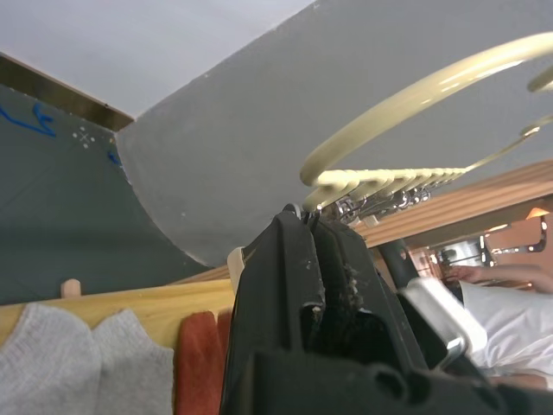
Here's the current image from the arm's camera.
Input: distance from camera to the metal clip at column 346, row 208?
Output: 121 millimetres, roughly.
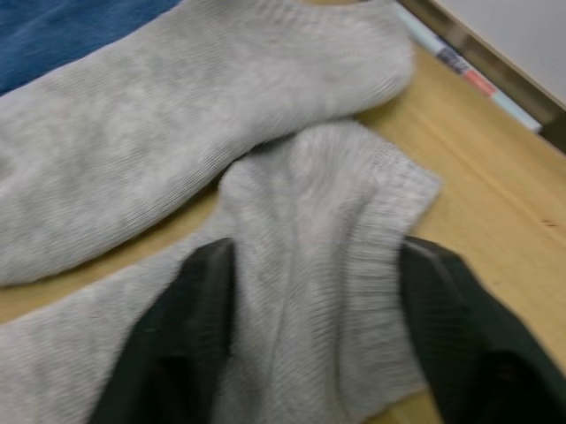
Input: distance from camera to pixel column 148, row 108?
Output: 127 millimetres, roughly.
